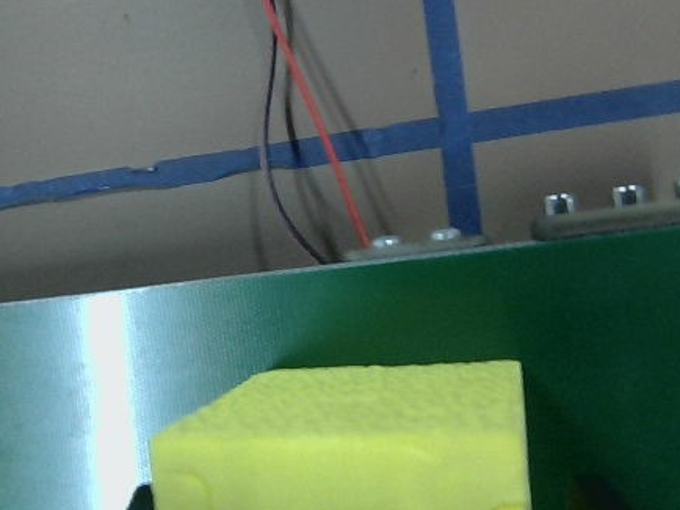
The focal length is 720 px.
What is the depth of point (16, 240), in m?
0.273
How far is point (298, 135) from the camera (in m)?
0.247
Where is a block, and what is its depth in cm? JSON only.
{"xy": [350, 490], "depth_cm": 11.8}
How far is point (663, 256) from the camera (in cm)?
15.7
